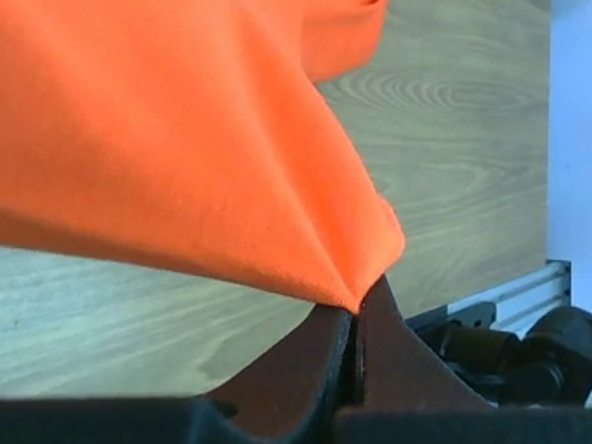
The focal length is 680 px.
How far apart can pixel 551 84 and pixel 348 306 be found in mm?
765

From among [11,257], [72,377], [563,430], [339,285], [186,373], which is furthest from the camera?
[186,373]

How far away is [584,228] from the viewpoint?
0.80 meters

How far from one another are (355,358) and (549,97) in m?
0.77

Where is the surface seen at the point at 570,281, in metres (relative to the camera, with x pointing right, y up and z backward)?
(0.354, -0.078, -0.842)

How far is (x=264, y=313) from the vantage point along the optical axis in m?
0.43

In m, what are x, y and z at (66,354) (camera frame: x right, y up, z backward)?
(-0.106, -0.062, -0.336)

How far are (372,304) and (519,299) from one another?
26.38 inches

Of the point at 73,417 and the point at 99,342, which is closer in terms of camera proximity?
the point at 73,417

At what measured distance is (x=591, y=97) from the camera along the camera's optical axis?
769 mm

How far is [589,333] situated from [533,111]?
1.055 ft

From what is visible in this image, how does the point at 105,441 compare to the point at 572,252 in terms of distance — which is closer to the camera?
the point at 105,441

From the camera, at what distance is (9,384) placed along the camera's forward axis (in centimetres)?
31.6

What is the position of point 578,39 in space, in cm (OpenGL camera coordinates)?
(33.8, 22.0, -76.9)

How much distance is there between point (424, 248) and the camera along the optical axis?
579 millimetres

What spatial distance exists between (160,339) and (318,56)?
0.20 m

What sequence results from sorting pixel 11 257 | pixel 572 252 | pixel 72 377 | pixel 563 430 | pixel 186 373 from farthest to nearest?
pixel 572 252
pixel 186 373
pixel 72 377
pixel 11 257
pixel 563 430

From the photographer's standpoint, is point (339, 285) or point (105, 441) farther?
point (339, 285)

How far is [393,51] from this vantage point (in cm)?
52.6

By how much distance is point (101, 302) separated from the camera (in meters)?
0.35

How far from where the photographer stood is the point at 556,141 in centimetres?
80.4

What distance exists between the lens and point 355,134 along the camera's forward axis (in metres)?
0.49

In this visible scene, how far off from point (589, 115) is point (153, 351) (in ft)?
2.02
